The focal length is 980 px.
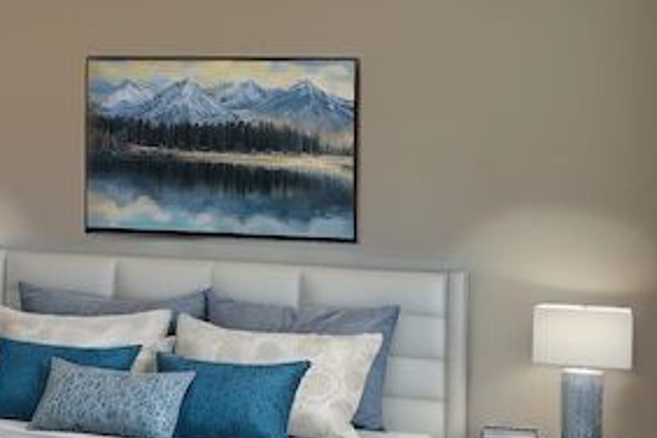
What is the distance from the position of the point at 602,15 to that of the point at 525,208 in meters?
0.84

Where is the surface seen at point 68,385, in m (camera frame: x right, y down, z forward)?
(-0.90, 0.58, 3.42)

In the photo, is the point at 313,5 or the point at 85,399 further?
the point at 313,5

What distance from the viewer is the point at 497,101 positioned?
158 inches

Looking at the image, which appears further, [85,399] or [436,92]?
[436,92]

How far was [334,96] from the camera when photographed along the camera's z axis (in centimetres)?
414

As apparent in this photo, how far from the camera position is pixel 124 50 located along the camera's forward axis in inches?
173

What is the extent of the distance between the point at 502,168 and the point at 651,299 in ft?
2.56

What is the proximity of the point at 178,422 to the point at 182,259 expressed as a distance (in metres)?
1.04

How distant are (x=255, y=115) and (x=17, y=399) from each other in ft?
4.95

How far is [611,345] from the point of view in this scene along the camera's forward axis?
11.8 feet

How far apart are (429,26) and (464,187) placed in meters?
0.69

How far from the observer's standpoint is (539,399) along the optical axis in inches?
158

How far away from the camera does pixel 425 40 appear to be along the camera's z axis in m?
4.08

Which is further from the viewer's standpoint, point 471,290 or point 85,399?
point 471,290

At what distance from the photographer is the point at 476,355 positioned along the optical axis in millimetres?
4060

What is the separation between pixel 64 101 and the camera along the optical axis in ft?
14.6

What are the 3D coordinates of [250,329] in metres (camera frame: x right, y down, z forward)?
(-0.31, 0.44, 3.91)

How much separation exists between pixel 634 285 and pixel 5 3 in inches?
120

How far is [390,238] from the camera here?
414cm

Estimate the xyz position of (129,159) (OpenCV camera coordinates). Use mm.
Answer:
(-891, -267, 4374)
